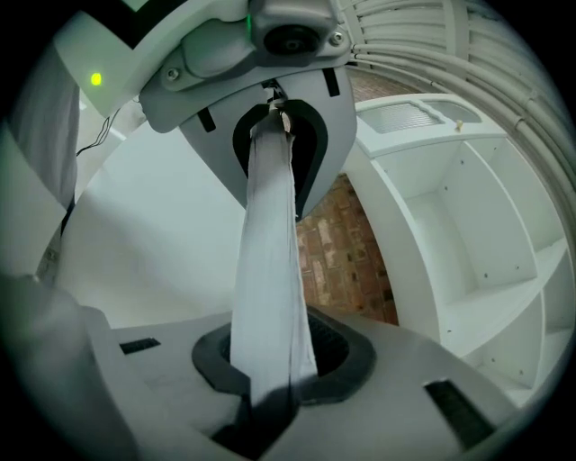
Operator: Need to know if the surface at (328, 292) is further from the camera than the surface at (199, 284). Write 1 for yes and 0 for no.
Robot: 1
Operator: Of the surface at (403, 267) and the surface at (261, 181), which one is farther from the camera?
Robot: The surface at (403, 267) is farther.
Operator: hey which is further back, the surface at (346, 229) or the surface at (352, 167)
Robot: Farther: the surface at (346, 229)
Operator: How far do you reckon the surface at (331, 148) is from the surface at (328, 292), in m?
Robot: Best guess: 0.517 m.
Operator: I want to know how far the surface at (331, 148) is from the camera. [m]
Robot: 0.061 m or so.
